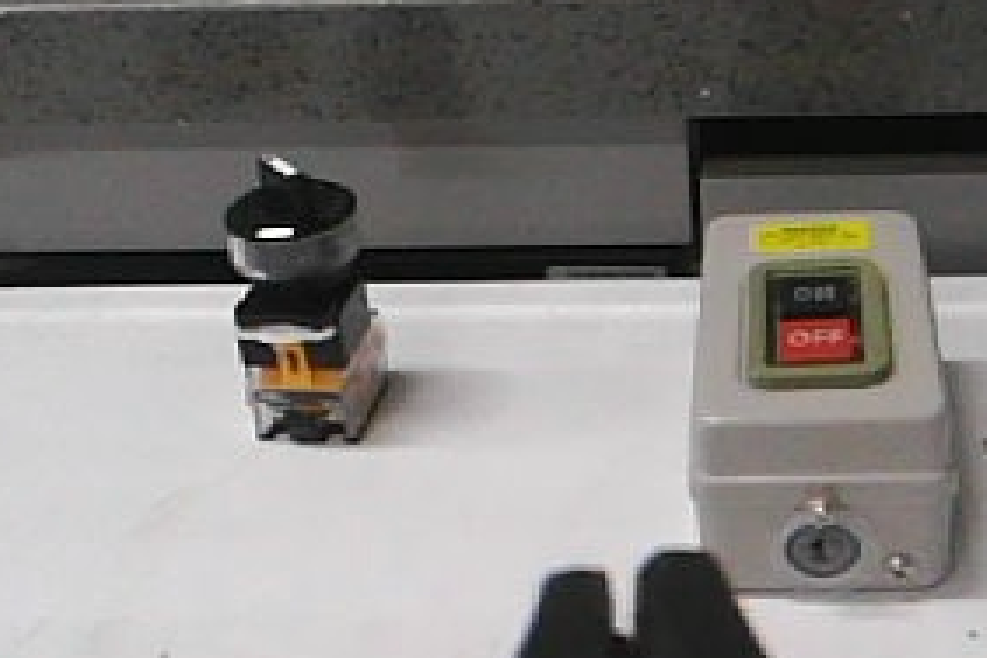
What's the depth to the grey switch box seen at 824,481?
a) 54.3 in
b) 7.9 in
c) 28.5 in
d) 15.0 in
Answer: d
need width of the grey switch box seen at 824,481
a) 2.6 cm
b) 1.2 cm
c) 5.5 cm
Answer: c
